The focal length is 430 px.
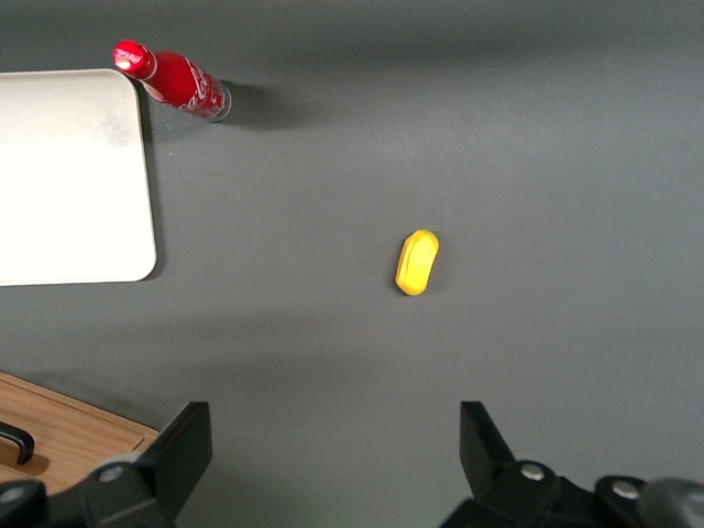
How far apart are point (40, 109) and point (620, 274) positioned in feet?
2.58

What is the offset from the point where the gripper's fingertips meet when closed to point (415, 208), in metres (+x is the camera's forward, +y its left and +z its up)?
(0.395, -0.085, 0.126)

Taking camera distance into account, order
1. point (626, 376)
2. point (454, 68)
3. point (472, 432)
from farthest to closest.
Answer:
point (626, 376) → point (454, 68) → point (472, 432)

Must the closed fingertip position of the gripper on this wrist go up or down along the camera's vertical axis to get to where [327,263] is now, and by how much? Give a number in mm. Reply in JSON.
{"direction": "up", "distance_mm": 55}

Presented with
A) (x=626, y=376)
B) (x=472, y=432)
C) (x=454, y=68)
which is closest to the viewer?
(x=472, y=432)

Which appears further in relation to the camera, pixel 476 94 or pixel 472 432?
pixel 476 94

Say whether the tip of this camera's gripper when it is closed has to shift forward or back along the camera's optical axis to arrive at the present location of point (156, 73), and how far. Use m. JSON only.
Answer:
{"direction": "forward", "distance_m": 0.218}

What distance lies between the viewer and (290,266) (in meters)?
0.56

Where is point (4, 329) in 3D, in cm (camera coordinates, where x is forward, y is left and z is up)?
(58.0, 48.7, -9.0)

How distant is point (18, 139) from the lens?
1.766 feet

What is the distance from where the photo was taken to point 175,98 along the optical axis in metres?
0.41

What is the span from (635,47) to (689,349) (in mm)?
407

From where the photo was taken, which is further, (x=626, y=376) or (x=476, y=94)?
(x=626, y=376)

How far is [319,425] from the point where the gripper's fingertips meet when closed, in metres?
0.48

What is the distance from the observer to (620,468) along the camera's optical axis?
24.01 inches

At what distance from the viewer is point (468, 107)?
53.0 centimetres

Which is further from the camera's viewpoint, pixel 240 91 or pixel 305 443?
pixel 305 443

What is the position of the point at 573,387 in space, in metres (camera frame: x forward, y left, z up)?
(0.590, -0.304, -0.173)

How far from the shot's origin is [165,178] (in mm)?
546

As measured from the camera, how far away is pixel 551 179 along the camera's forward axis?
54.4 cm

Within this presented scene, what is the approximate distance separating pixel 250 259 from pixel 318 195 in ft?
0.41

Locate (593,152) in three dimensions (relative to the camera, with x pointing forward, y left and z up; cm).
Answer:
(53.8, -30.2, 14.4)

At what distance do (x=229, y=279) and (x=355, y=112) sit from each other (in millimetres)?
273

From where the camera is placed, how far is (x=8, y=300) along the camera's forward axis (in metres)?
0.57

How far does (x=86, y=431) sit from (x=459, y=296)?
0.52 m

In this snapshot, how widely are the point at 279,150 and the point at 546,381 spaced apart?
0.48 meters

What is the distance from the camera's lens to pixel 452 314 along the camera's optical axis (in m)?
0.57
